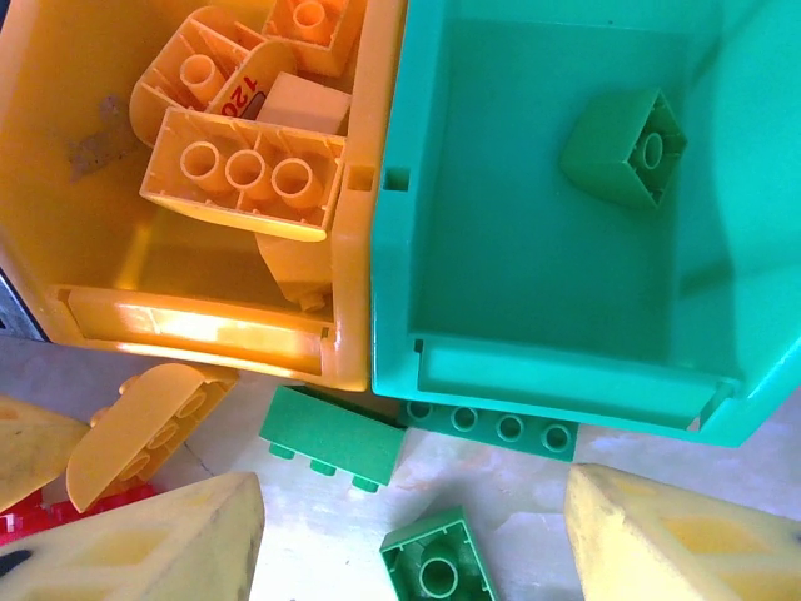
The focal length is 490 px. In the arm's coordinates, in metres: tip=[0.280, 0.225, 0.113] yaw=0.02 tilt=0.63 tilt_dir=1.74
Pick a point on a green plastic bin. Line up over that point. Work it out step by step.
Green plastic bin: at (535, 297)
Going straight down, the gripper lands at: (441, 442)
Error right in the picture: about 0.040 m
Error up in the picture: about 0.056 m
Picture right, in the arm's axes = (cos(yaw), sin(yaw)) = (cos(0.02), sin(0.02)) = (1.000, 0.020)
Picture up, in the arm's axes = (-sin(yaw), cos(yaw)) = (-0.020, 1.000)
Move = error right * picture right + error up * picture up = 0.040 * (1.000, 0.020) + 0.056 * (-0.020, 1.000) = (0.039, 0.057) m
Target = tip + move = (0.280, 0.225) + (0.039, 0.057) = (0.319, 0.282) m
Distance to move = sqrt(0.039^2 + 0.057^2) = 0.069 m
Lined up already (within 0.02 m)? 0.069 >= 0.02, so no
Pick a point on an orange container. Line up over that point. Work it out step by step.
Orange container: at (115, 272)
Going straight down, the gripper lands at: (441, 442)
Error right in the picture: about -0.127 m
Error up in the picture: about 0.069 m
Picture right, in the arm's axes = (cos(yaw), sin(yaw)) = (cos(0.02), sin(0.02)) = (1.000, 0.020)
Picture up, in the arm's axes = (-sin(yaw), cos(yaw)) = (-0.020, 1.000)
Move = error right * picture right + error up * picture up = -0.127 * (1.000, 0.020) + 0.069 * (-0.020, 1.000) = (-0.128, 0.066) m
Target = tip + move = (0.280, 0.225) + (-0.128, 0.066) = (0.152, 0.291) m
Distance to move = sqrt((-0.128)^2 + 0.066^2) = 0.144 m
Lined up already (within 0.02 m)? 0.144 >= 0.02, so no
